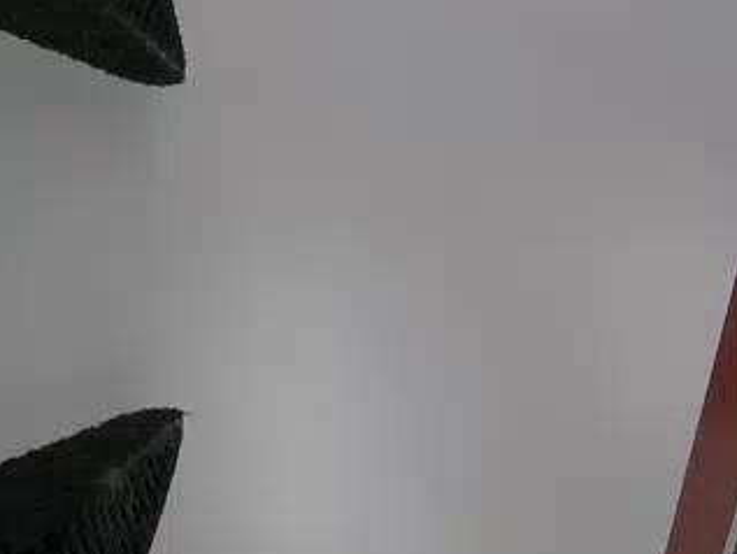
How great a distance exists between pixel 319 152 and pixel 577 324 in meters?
0.19

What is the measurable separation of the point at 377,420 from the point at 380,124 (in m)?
0.12

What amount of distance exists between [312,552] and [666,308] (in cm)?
23.9

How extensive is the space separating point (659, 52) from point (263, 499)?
0.834 ft

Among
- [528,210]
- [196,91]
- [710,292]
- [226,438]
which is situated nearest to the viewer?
[196,91]

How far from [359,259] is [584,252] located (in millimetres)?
137

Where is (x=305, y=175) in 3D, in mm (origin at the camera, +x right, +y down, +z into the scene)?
(-19, -32, 293)

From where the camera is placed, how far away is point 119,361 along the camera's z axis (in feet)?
0.90

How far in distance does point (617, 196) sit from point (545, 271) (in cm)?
5.6

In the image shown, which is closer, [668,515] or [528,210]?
[528,210]

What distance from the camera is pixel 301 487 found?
34.1 cm

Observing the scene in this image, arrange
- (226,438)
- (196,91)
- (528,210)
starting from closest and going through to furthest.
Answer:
(196,91)
(226,438)
(528,210)

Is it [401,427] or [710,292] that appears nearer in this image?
[401,427]

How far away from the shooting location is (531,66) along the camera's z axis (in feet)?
1.13

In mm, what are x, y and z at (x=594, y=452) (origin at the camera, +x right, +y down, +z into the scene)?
(121, 94, 481)

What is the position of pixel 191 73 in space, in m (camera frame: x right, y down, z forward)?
(-0.047, -0.055, 0.256)

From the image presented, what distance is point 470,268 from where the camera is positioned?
1.185ft

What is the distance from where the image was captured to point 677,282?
1.584ft

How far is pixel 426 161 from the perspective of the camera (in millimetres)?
326

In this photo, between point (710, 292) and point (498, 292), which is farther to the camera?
point (710, 292)

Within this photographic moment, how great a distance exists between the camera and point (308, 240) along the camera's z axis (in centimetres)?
30.3

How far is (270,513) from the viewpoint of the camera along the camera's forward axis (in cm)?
33.5

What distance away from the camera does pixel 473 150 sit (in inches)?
13.35
